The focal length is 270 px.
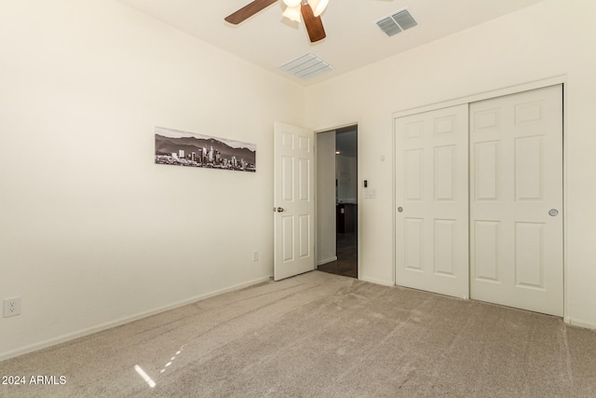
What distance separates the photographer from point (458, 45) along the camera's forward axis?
9.52 ft

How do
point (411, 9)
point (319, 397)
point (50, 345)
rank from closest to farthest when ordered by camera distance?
1. point (319, 397)
2. point (50, 345)
3. point (411, 9)

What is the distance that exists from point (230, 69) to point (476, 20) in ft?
8.74

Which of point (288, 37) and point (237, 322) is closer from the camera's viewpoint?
point (237, 322)

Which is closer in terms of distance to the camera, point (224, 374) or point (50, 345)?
point (224, 374)

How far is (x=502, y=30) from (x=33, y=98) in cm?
409

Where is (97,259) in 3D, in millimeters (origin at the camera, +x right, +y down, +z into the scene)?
(-1690, 510, 2291)

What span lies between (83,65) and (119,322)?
2.20 meters

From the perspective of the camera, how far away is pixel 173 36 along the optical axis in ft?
9.16

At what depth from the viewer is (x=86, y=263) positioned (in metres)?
2.23

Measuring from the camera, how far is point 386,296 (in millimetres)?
3025

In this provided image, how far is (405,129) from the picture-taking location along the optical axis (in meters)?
3.30

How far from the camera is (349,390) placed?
1.55 meters

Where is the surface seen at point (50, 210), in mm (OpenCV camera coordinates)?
(-1888, 85, 2078)

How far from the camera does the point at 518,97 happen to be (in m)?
2.61

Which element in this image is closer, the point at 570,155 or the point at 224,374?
the point at 224,374

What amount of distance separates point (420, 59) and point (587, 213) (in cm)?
220

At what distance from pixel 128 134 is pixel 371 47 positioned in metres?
2.74

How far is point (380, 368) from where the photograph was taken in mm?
1746

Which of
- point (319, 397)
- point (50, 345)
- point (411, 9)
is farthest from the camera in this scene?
point (411, 9)

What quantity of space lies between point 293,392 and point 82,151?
7.82 feet

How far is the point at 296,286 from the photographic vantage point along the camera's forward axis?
340cm

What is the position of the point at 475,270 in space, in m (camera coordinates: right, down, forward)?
(1.88, 0.76, 2.88)
